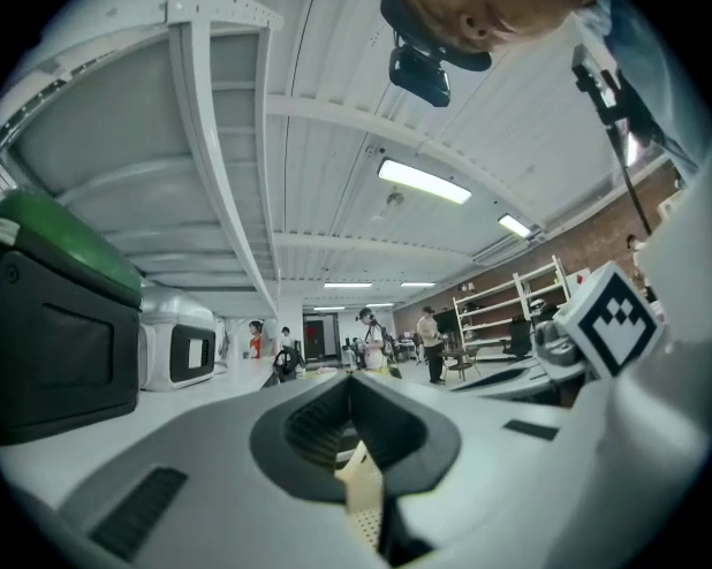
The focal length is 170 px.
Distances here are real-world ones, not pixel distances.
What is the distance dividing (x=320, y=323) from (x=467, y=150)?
5193 mm

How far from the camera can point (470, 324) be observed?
448.2cm

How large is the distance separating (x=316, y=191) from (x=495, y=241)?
13.709 ft

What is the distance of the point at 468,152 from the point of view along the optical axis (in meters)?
1.494

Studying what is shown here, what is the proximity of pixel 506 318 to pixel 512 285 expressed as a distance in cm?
84.7

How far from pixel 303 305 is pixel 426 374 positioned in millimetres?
3894

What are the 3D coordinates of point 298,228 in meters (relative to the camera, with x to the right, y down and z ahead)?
(-0.879, -0.871, 2.545)

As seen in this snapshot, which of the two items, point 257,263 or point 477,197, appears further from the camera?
point 477,197

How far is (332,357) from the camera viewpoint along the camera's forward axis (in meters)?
5.005

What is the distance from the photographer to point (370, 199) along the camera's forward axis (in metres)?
2.184

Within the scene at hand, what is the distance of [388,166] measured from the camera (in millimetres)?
1353

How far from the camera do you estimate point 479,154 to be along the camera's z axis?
4.940ft

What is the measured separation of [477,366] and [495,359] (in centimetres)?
63.5

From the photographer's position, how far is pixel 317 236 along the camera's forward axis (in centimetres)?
276.9

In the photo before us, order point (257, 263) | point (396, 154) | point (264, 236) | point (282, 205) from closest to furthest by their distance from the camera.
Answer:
point (264, 236)
point (257, 263)
point (396, 154)
point (282, 205)

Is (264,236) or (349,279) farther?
(349,279)

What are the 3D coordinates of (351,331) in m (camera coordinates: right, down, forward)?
(-0.120, 1.432, 5.194)

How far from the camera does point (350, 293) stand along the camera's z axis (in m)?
4.986

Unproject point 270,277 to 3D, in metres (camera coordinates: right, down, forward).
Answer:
(-0.860, -0.077, 1.630)

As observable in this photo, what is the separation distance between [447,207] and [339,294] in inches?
138.01

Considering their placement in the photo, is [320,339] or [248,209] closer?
[248,209]

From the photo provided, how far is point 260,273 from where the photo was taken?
1537 millimetres

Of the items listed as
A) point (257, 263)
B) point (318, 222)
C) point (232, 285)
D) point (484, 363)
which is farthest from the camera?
point (484, 363)
